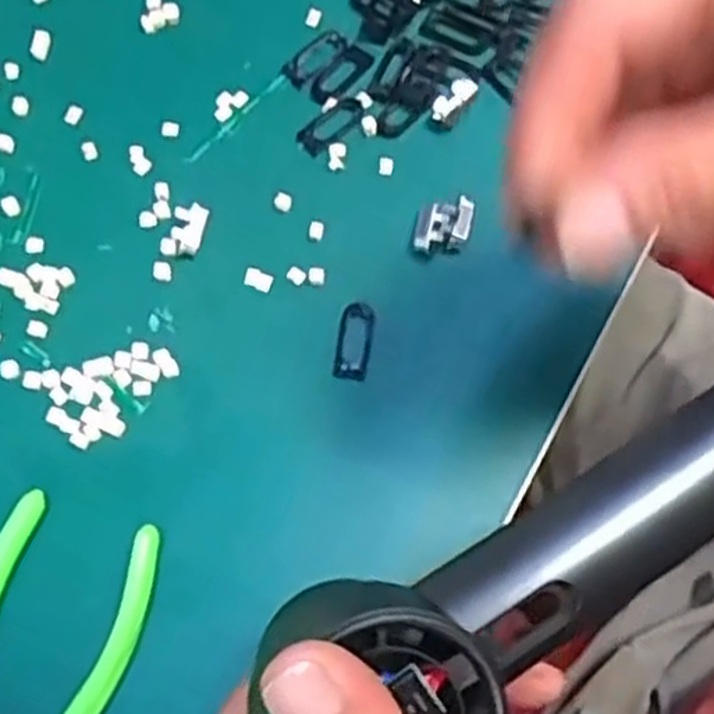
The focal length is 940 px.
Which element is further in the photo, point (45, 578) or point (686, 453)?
point (45, 578)

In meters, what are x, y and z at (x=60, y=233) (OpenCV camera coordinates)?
(-0.110, -0.046, 0.357)

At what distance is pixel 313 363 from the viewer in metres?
0.338

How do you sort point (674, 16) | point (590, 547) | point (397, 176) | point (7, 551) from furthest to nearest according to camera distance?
point (397, 176), point (7, 551), point (590, 547), point (674, 16)

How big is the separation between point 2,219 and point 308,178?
11.5 cm

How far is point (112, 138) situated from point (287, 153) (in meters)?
0.068

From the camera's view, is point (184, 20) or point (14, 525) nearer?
point (14, 525)

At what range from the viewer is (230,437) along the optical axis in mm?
333

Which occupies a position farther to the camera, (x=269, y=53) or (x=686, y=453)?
(x=269, y=53)

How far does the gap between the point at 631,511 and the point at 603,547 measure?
0.48 inches

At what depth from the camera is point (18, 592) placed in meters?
0.309

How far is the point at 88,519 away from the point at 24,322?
77 mm

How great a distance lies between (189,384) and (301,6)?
0.164 metres

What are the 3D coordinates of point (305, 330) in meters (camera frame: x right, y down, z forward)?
(-0.018, -0.009, 0.341)

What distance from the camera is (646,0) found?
19.4 cm

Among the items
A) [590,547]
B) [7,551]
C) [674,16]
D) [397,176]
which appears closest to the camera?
[674,16]

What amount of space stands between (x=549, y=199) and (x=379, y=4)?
0.213 meters

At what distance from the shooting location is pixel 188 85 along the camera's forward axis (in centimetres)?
37.8

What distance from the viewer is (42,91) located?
1.239 feet

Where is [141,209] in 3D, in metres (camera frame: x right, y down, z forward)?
(-0.081, -0.055, 0.358)

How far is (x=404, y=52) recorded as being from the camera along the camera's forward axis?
1.243 feet

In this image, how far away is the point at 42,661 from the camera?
30.2cm

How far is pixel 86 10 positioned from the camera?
0.391m
